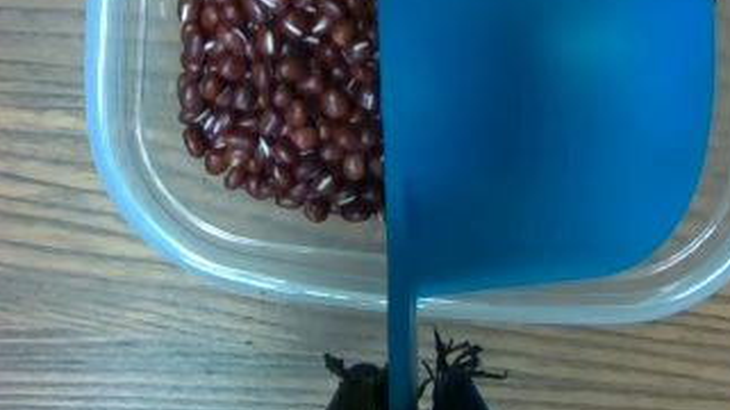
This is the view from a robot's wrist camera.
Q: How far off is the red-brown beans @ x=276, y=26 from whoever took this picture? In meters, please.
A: That's 0.178 m.
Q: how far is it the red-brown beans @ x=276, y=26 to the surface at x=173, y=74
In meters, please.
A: Approximately 0.031 m.
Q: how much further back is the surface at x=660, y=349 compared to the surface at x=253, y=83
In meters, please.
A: Something like 0.070 m.
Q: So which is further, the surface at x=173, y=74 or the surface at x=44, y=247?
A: It's the surface at x=44, y=247.
